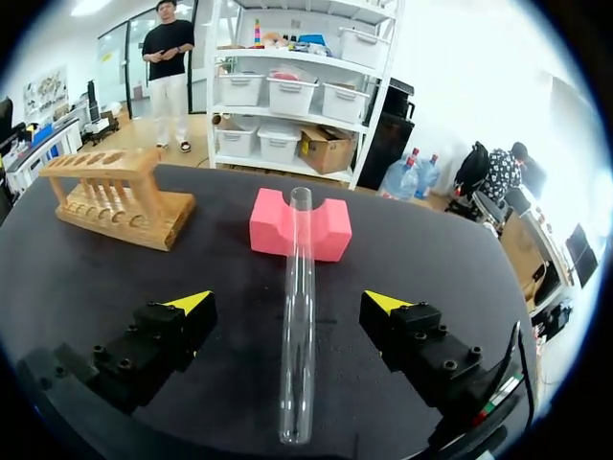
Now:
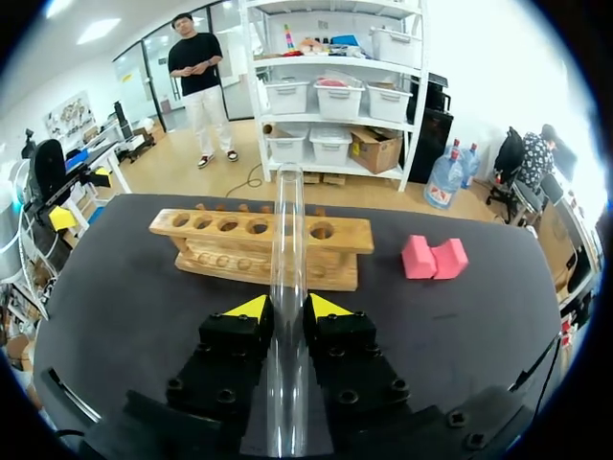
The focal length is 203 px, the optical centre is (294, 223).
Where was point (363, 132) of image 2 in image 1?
[314, 131]
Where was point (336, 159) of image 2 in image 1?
[283, 156]
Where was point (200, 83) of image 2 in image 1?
[167, 70]
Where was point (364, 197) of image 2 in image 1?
hidden
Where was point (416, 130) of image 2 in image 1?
[370, 133]
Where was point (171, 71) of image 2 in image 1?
[144, 55]
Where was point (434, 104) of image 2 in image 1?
[395, 111]
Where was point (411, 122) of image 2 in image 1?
[366, 124]
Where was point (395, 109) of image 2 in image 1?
[349, 109]
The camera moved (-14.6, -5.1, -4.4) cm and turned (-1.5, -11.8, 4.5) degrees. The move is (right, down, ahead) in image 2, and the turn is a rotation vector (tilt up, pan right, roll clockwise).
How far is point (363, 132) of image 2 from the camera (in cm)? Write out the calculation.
In image 1: (314, 131)
Lens distortion: too large to triangulate
Estimated depth ≈ 130.2 cm
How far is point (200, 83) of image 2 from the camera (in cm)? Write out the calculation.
In image 1: (167, 70)
Lens distortion: too large to triangulate
Estimated depth ≈ 135.3 cm
